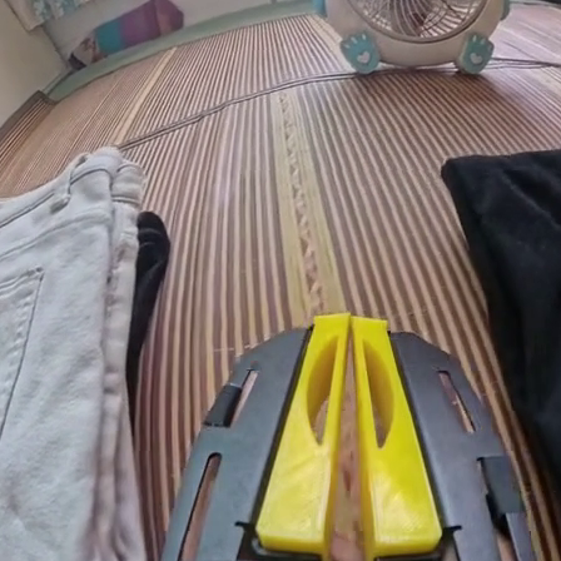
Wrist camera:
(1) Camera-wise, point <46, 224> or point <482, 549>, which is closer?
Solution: Point <482, 549>.
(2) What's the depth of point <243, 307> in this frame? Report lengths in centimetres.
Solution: Approx. 29.5 cm.
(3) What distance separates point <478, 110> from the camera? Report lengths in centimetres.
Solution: Approx. 40.9 cm.
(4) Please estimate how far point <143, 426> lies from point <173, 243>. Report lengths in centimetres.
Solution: Approx. 19.0 cm.
